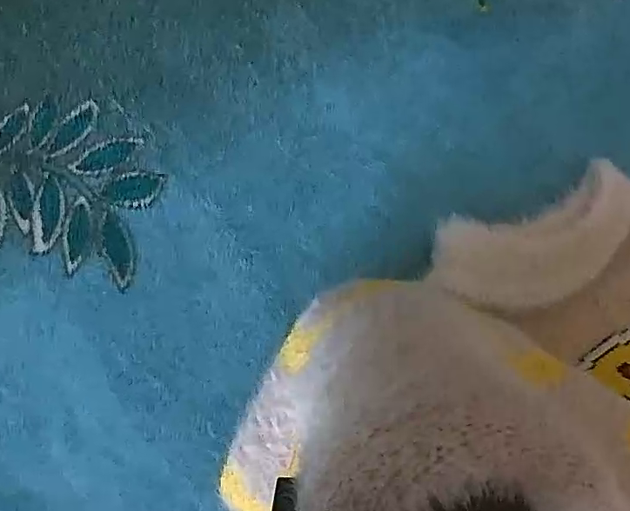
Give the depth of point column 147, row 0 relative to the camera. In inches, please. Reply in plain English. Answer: The distance from the camera to point column 147, row 0 is 8 inches.
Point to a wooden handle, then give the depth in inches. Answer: I can't answer that: there isn't a wooden handle in the photo.
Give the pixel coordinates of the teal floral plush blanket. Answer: column 63, row 324
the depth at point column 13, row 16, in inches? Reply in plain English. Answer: Measured from the camera, point column 13, row 16 is 7 inches away.
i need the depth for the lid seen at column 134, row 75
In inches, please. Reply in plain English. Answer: I can't spot any lid.
